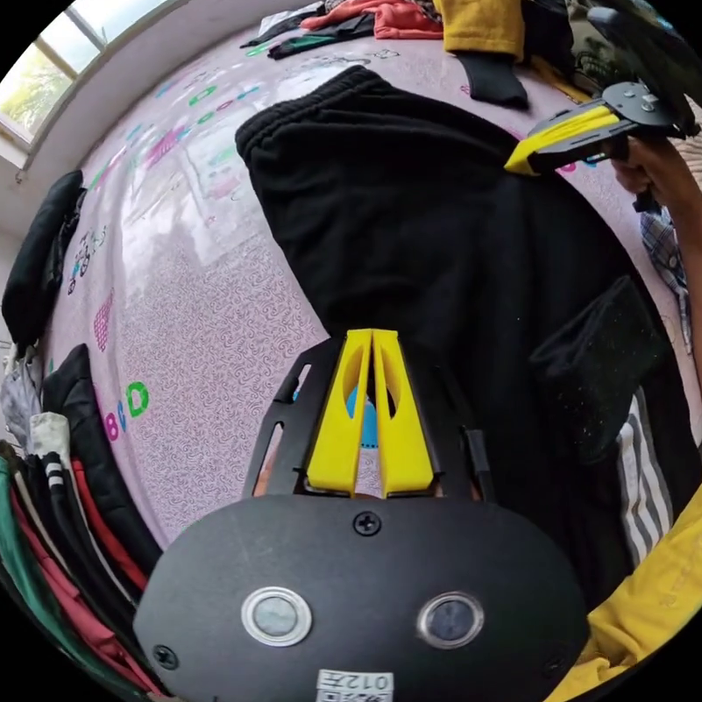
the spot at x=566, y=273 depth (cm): 13.4
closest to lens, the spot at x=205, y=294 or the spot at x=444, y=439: spot at x=444, y=439
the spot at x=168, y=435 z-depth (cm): 19.4
